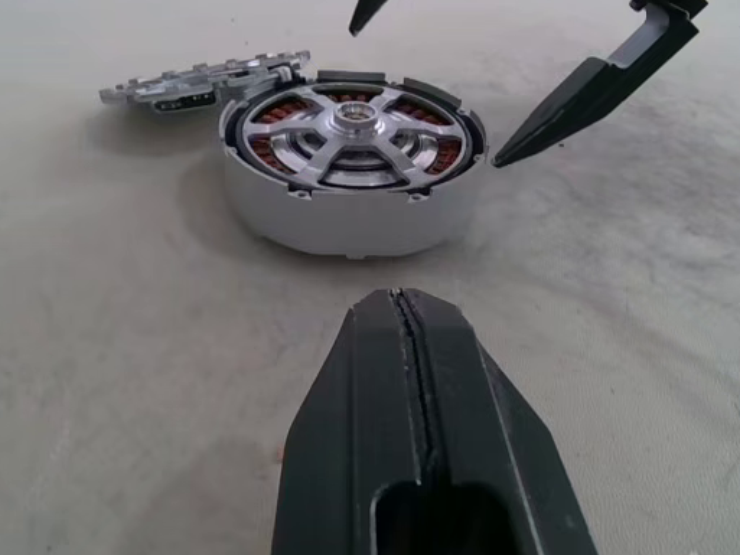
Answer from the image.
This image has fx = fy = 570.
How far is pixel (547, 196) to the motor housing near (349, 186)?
Close to 87 millimetres.

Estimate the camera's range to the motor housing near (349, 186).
About 177 millimetres from the camera.

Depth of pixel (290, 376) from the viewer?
I'd estimate 148 millimetres.

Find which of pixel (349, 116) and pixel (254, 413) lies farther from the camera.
It's pixel (349, 116).

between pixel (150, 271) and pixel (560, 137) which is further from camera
Probably pixel (560, 137).

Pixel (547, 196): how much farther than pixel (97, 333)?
Estimated 70 millimetres.

